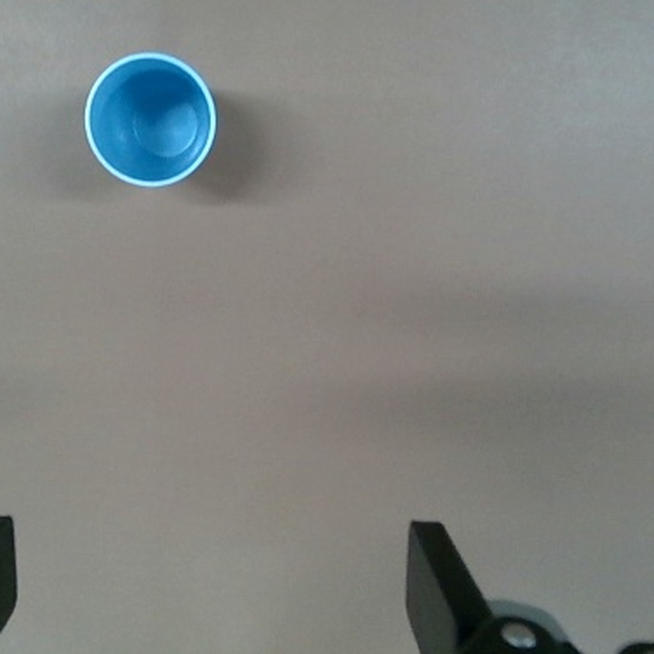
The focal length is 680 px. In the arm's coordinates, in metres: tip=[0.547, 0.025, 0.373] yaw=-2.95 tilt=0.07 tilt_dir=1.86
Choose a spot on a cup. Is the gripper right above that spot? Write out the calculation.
Cup: at (150, 105)
Where the gripper would land: (239, 274)
Gap right in the picture: about -0.065 m
Gap up in the picture: about 0.131 m
Picture right, in the arm's axes = (cos(yaw), sin(yaw)) = (cos(-2.95), sin(-2.95)) = (-0.982, -0.190)
Picture up, in the arm's axes = (-sin(yaw), cos(yaw)) = (0.190, -0.982)
Move = gap right * picture right + gap up * picture up = -0.065 * (-0.982, -0.190) + 0.131 * (0.190, -0.982) = (0.089, -0.116) m
Target = tip + move = (0.547, 0.025) + (0.089, -0.116) = (0.636, -0.091) m
Length of the move = sqrt(0.089^2 + (-0.116)^2) = 0.146 m
Lined up (within 0.02 m)? 0.146 >= 0.02, so no
